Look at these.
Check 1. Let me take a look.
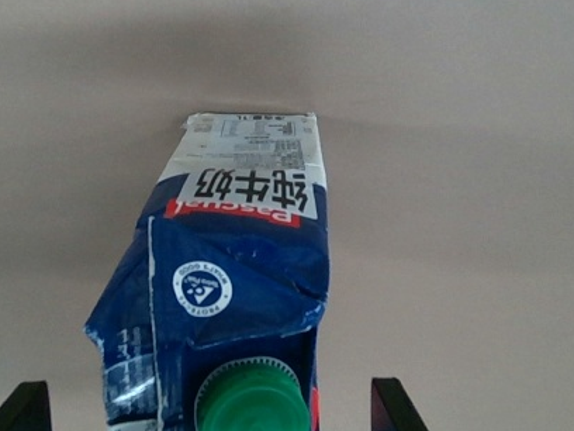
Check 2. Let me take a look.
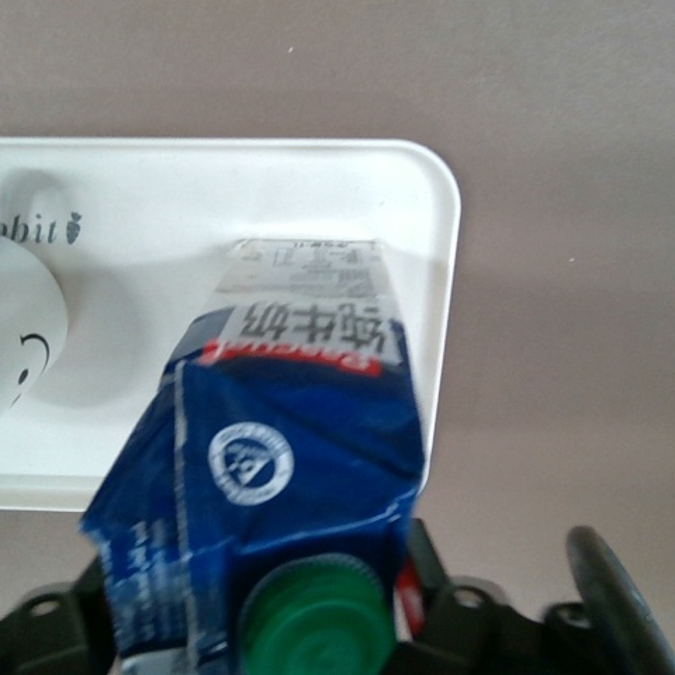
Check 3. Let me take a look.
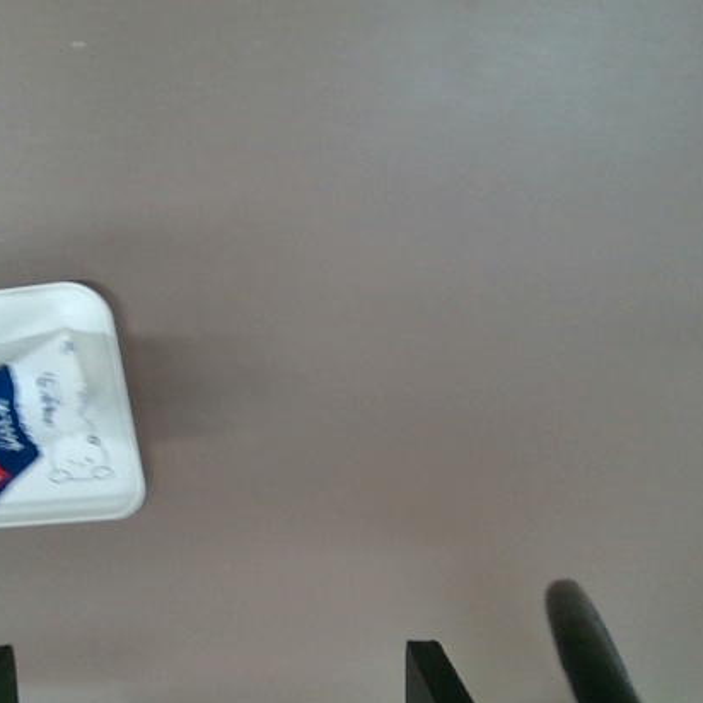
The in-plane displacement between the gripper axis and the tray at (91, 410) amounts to 12.9 centimetres left and 1.3 centimetres up.
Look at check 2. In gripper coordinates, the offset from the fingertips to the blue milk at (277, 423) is 0.5 centimetres right, 5.0 centimetres up and 5.2 centimetres back.
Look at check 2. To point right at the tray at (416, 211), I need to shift 6.6 centimetres right and 11.0 centimetres up.
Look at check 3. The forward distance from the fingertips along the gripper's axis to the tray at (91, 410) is 42.5 centimetres.
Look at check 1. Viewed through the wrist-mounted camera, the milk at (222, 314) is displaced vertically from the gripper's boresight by 2.6 centimetres up.
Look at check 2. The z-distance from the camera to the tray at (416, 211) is 26.8 centimetres.
